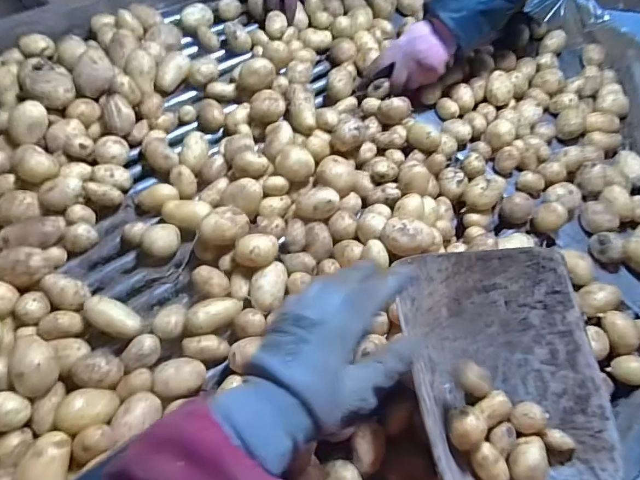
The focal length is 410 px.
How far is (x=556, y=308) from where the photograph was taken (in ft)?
1.360

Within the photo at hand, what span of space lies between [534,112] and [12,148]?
807 mm

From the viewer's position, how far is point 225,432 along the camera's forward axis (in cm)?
25.1

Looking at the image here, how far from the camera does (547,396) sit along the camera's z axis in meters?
0.405

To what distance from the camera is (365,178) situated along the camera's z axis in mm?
588

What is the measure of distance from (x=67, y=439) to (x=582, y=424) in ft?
1.554

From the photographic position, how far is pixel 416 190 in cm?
56.6

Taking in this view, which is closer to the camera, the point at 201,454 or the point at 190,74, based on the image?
the point at 201,454

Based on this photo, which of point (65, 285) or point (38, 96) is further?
point (38, 96)

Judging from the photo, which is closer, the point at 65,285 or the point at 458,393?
the point at 458,393

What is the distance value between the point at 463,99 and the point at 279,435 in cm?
63.6

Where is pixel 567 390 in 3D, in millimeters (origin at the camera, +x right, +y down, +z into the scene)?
(240, 146, 399)

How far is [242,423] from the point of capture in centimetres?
25.6

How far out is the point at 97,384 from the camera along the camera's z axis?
1.367 ft

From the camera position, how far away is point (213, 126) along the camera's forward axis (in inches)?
25.44

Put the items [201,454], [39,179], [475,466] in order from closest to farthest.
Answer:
[201,454] < [475,466] < [39,179]

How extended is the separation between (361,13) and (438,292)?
1.965ft

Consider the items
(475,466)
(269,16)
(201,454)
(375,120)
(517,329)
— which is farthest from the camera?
(269,16)

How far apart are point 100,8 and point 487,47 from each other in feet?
2.284

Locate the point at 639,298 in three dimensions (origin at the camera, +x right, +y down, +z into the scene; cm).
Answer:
(44.8, 8.3, 57.8)

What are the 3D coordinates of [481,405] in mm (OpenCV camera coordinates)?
(153, 157, 389)

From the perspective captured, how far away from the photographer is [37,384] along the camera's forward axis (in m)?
0.396

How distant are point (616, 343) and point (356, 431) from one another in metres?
0.356
